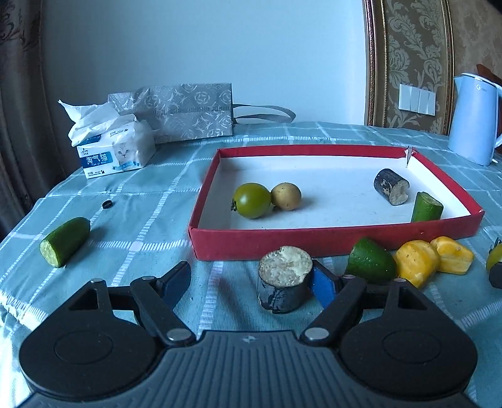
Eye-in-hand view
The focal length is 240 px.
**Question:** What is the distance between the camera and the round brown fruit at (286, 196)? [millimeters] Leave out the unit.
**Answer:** 226

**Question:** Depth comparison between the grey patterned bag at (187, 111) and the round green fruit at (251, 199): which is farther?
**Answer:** grey patterned bag

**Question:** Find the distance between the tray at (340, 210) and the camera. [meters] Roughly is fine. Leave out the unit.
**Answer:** 0.24

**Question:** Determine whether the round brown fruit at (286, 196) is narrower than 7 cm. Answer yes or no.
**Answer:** Yes

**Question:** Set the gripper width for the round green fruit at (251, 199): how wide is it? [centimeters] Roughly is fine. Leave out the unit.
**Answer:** 4

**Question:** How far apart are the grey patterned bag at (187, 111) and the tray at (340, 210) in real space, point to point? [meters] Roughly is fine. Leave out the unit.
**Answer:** 0.38

